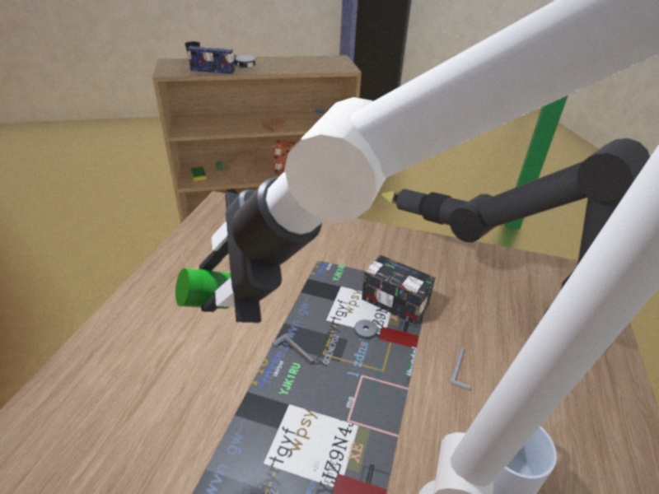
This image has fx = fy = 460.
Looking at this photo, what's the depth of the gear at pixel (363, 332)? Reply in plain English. Somewhere near 858 mm.
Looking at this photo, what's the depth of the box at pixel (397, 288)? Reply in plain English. Somewhere near 866 mm.
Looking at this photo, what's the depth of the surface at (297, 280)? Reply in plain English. Somewhere near 980 mm.
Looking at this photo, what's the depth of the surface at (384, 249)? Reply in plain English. Somewhere near 1076 mm.
